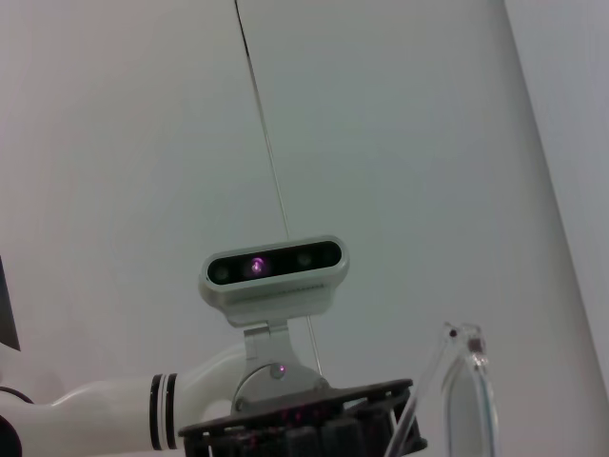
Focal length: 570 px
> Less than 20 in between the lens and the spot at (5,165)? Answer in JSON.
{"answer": false}
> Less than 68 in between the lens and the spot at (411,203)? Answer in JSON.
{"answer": true}
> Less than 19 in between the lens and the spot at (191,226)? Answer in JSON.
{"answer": false}
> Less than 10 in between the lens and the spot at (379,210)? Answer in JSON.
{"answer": false}
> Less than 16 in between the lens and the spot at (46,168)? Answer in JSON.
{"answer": false}
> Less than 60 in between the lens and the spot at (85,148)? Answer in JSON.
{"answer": true}
